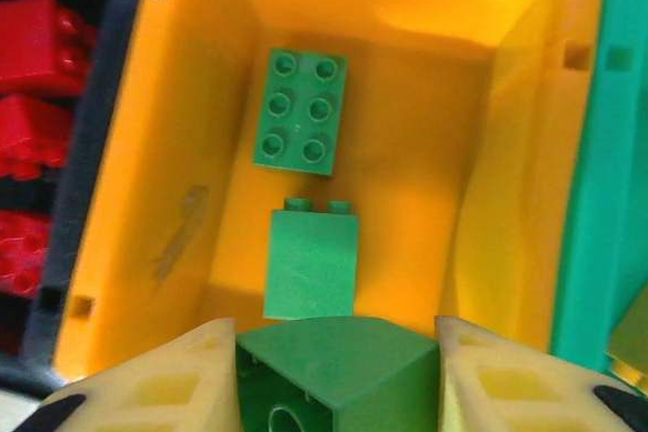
Which way the green brick located at [300, 112] moves to reach the orange-yellow bin located at [461, 17], left or right in the image: right.
For the green brick located at [300, 112] versus the orange-yellow bin located at [461, 17] in the camera frame, the vertical direction is down.
